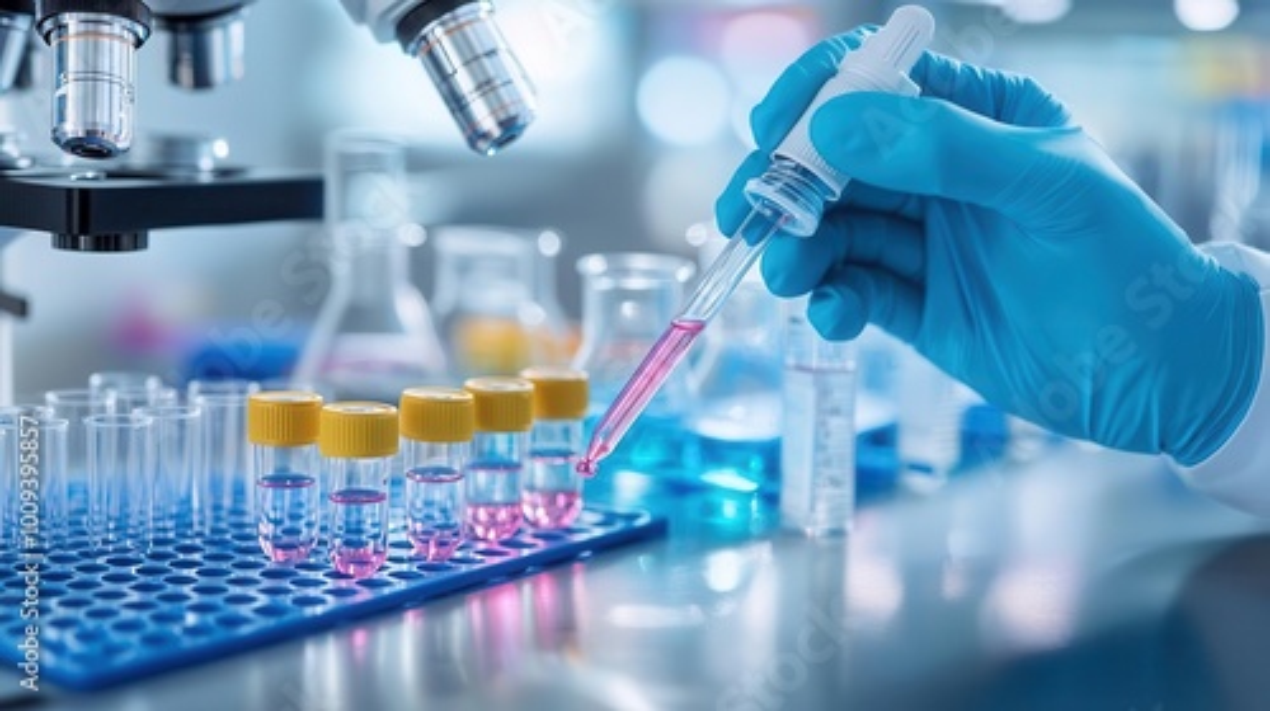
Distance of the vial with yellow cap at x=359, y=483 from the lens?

It's about 0.727 meters away.

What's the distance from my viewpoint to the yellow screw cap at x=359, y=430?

Looks like 0.703 meters.

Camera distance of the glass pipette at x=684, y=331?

That's 0.714 meters.

